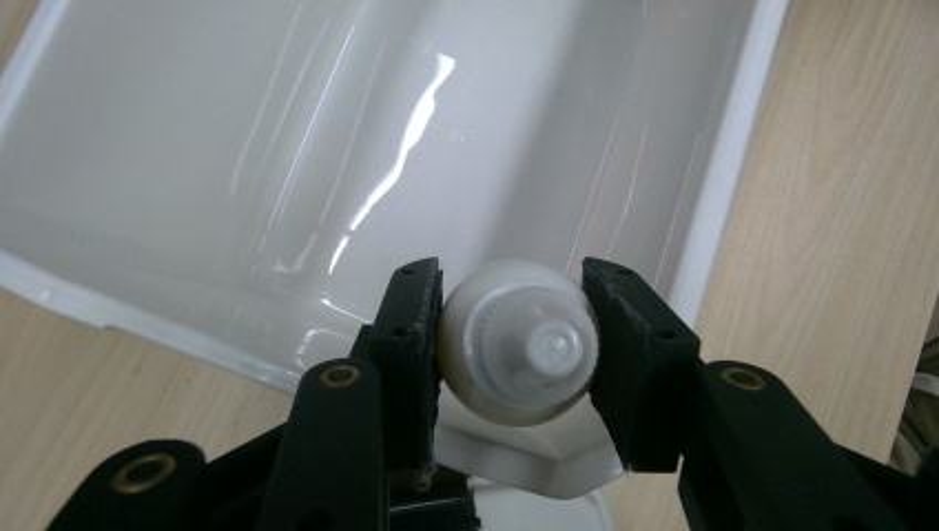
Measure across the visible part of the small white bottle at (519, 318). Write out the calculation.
Real size ~ 3.1 cm
Endpoints: (519, 259), (519, 425)
Apparent size = 425 - 259 = 166 px
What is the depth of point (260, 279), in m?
0.24
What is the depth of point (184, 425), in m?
0.23
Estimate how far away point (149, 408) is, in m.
0.23
